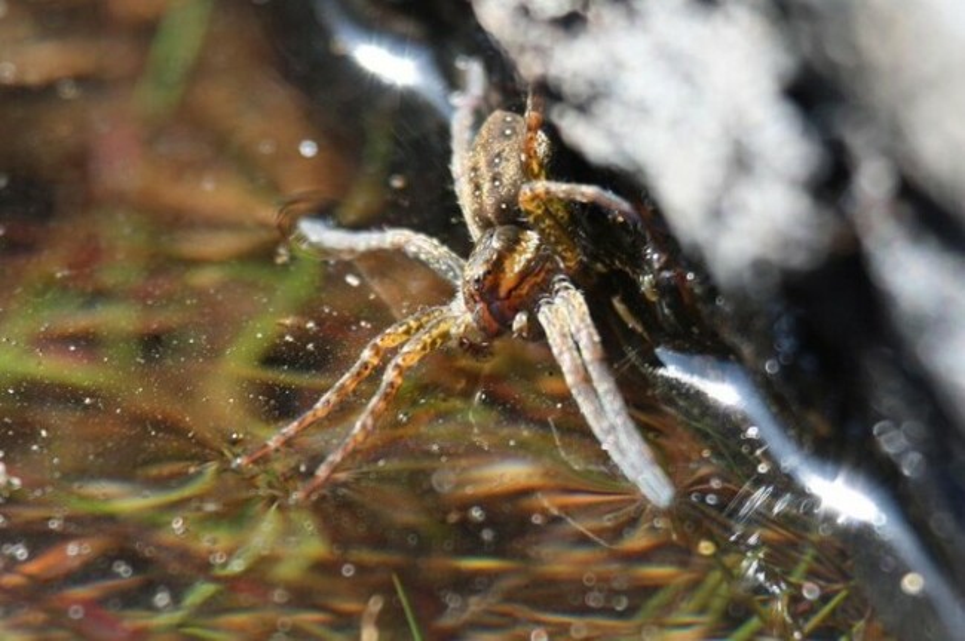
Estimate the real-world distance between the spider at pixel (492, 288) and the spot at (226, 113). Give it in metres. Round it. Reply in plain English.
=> As the crow flies, the spider at pixel (492, 288) to the spot at (226, 113) is 0.04 metres.
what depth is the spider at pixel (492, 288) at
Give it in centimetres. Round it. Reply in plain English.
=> From the lens, the spider at pixel (492, 288) is about 15 centimetres away.
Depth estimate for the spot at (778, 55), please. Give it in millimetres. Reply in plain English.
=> The spot at (778, 55) sits 128 millimetres from the camera.
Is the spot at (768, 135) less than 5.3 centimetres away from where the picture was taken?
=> nope
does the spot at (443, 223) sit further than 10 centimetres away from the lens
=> yep
